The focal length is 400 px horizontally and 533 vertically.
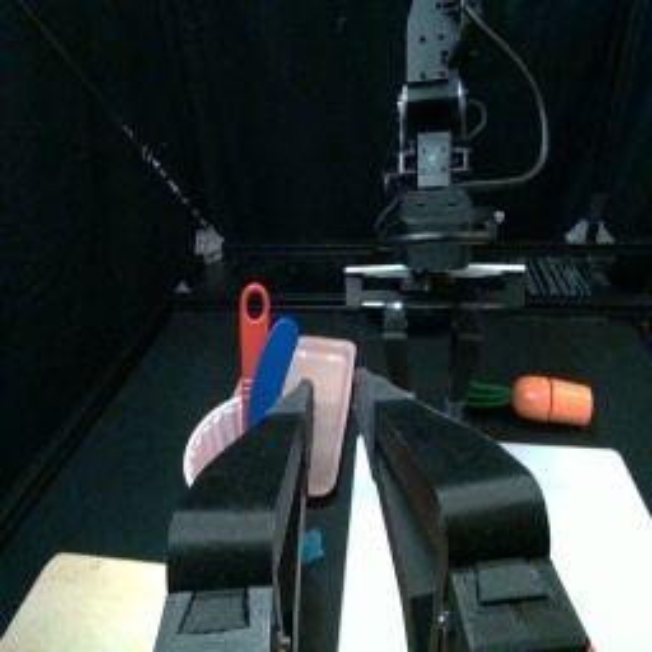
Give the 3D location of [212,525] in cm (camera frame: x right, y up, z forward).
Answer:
(-2.0, -2.7, 7.1)

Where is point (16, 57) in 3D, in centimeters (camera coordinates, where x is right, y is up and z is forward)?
(-31.5, 20.5, 40.0)

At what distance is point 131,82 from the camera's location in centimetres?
56.7

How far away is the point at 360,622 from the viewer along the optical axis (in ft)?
0.990

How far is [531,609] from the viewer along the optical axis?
0.215 feet

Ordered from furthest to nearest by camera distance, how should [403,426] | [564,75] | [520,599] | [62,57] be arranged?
[564,75], [62,57], [403,426], [520,599]

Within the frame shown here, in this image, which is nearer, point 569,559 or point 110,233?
point 569,559

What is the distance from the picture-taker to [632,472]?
0.371 metres

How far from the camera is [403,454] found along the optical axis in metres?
0.092

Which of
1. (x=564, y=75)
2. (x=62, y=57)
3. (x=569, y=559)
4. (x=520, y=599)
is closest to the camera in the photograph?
(x=520, y=599)

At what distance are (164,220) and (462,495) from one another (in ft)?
2.179

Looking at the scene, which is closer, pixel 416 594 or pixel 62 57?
pixel 416 594

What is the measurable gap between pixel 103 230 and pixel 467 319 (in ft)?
1.523

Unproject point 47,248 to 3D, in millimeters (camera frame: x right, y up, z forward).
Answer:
(-310, 65, 436)

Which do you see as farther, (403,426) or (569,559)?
(569,559)

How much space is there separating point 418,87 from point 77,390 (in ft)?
1.507

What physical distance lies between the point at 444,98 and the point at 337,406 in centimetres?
26.9

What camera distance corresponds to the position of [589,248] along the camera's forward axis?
0.647 meters

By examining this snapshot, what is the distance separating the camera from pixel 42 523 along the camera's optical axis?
15.46 inches

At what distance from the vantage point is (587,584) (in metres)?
0.304

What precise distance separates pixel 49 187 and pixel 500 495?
0.519 meters

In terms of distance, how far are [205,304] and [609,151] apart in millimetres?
667

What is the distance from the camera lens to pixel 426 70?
0.321 metres
